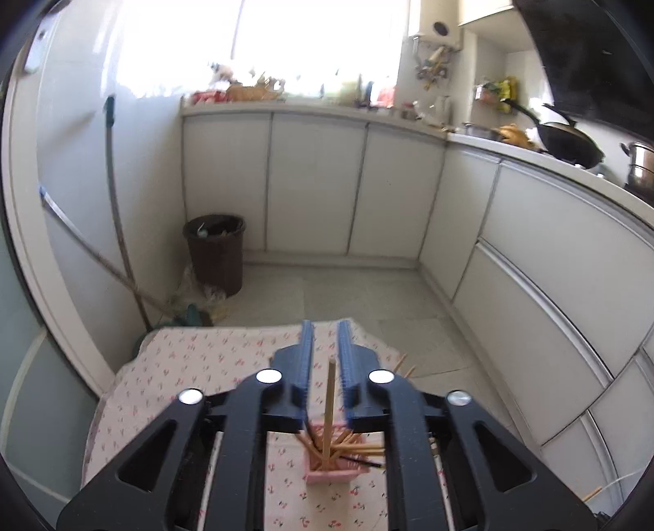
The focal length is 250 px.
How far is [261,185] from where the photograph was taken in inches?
40.38

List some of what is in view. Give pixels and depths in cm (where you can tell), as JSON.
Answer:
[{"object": "pink holder", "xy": [333, 474], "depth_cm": 21.6}, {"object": "brown bin", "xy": [215, 253], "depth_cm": 86.5}, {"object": "cloth", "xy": [196, 368], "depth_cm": 41.5}, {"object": "wooden chopstick", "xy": [329, 409]}]

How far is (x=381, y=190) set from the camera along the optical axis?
1101 millimetres

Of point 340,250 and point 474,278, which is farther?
point 340,250

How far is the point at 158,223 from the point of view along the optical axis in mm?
793

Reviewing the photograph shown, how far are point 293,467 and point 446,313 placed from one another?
3.288 feet

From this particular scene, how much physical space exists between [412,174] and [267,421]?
118.8 cm

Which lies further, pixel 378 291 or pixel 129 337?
pixel 378 291

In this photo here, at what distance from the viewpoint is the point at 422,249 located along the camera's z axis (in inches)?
50.61

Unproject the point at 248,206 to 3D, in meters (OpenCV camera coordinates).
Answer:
(-0.348, -0.270, 1.067)

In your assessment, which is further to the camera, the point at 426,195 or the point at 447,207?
the point at 426,195

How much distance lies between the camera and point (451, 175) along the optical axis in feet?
3.250

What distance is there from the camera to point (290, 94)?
126.4 cm

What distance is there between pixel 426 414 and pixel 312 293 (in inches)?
41.34

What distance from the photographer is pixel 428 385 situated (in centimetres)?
73.0

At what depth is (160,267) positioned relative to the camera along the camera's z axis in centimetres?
82.1

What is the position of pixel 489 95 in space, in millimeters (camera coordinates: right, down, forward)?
(934, -984, 970)

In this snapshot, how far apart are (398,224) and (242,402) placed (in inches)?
48.28
